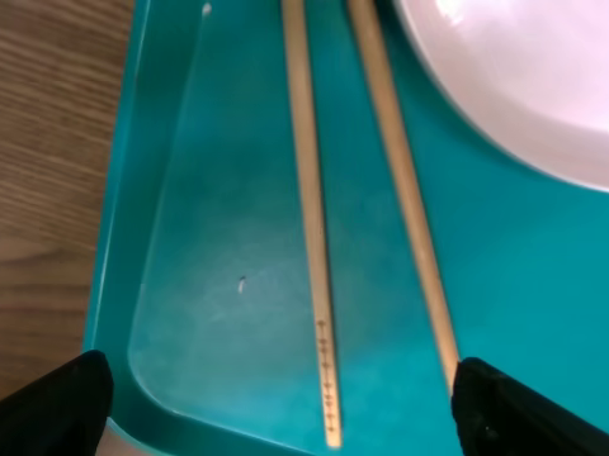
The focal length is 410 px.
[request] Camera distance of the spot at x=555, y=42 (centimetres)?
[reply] That's 12.7 cm.
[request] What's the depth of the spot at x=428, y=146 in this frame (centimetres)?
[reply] I'd say 14.7 cm.
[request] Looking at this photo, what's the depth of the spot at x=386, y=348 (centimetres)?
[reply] The camera is 18.0 cm from the spot at x=386, y=348.
